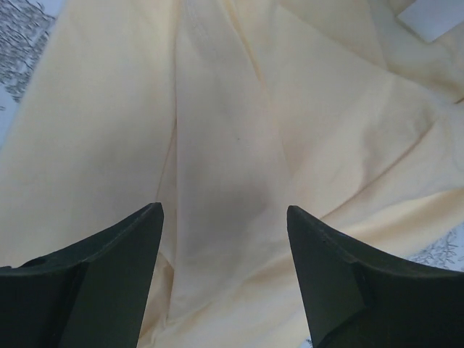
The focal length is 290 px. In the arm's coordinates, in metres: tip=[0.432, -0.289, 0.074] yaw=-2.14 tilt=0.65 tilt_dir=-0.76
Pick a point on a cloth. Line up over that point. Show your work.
Cloth: pixel (229, 112)
Where the gripper would land: (216, 192)
Offset right in the picture ~ 0.007 m
Offset up in the picture ~ 0.050 m
Picture right, in the arm's axes = (cos(yaw), sin(yaw)) = (cos(-2.14), sin(-2.14)) = (-0.539, -0.842)
Picture up, in the arm's axes = (-sin(yaw), cos(yaw)) = (0.842, -0.539)
Move = offset right * picture right + offset up * picture up = 0.007 * (-0.539, -0.842) + 0.050 * (0.842, -0.539) = (0.038, -0.033) m
Goal = tip + move = (0.432, -0.289) + (0.038, -0.033) = (0.470, -0.322) m
Length of the move = sqrt(0.038**2 + (-0.033)**2) = 0.050 m
Lined up before the move (within 0.02 m)? 0.050 >= 0.02, so no
